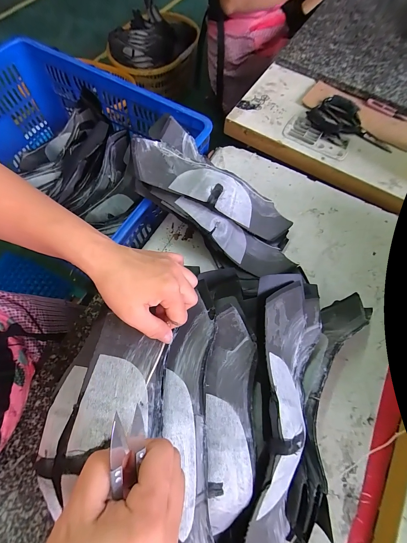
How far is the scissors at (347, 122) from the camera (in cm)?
57.1
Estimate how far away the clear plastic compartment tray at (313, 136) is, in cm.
56.6
